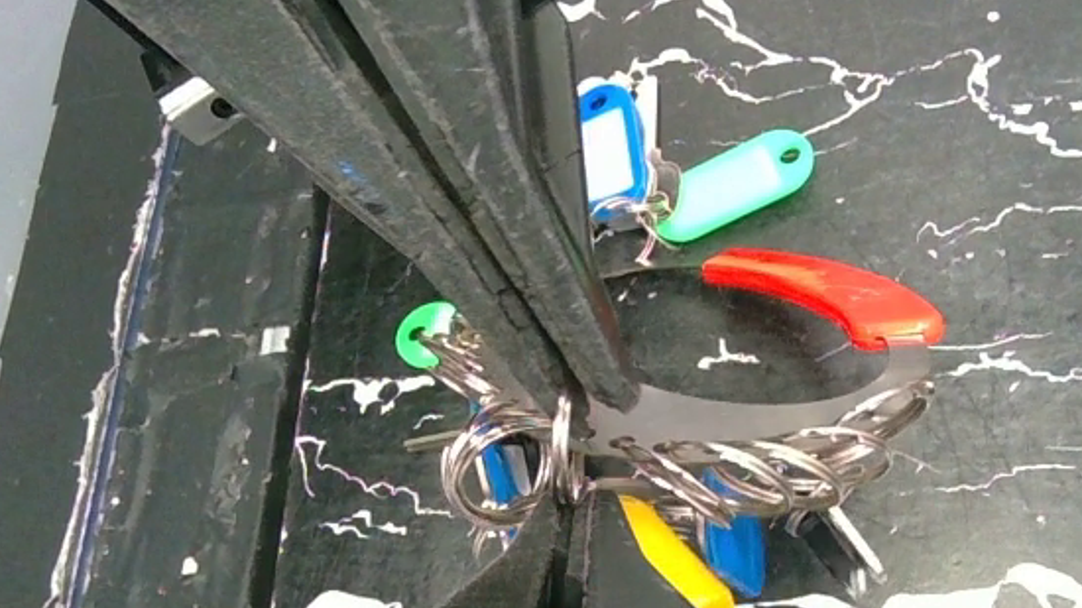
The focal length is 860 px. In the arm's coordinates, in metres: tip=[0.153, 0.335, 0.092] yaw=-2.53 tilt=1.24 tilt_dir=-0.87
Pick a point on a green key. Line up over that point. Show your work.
Green key: at (738, 182)
Going straight down, the gripper lands at: (662, 573)
Offset right in the image ≈ 0.027 m
Offset up in the image ≈ 0.105 m
Image right, in the arm's axes = (cos(yaw), sin(yaw)) = (cos(-2.53), sin(-2.53)) = (-0.819, -0.574)
Image up, in the arm's axes = (-sin(yaw), cos(yaw)) = (0.574, -0.819)
Move = offset right * image right + offset up * image up = 0.027 * (-0.819, -0.574) + 0.105 * (0.574, -0.819) = (0.038, -0.101) m
Goal = tip + move = (0.153, 0.335) + (0.038, -0.101) = (0.191, 0.234) m
Distance to move = sqrt(0.038^2 + (-0.101)^2) = 0.108 m
Lined up to begin with (within 0.02 m)? 0.108 >= 0.02, so no
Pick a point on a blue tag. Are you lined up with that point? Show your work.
Blue tag: at (610, 121)
Going straight down, the gripper lands at: (662, 573)
Offset right in the image ≈ -0.010 m
Offset up in the image ≈ 0.134 m
Image right, in the arm's axes = (cos(yaw), sin(yaw)) = (cos(-2.53), sin(-2.53)) = (-0.819, -0.574)
Image up, in the arm's axes = (-sin(yaw), cos(yaw)) = (0.574, -0.819)
Move = offset right * image right + offset up * image up = -0.010 * (-0.819, -0.574) + 0.134 * (0.574, -0.819) = (0.085, -0.104) m
Goal = tip + move = (0.153, 0.335) + (0.085, -0.104) = (0.238, 0.231) m
Distance to move = sqrt(0.085^2 + (-0.104)^2) = 0.134 m
Lined up (within 0.02 m)? 0.134 >= 0.02, so no
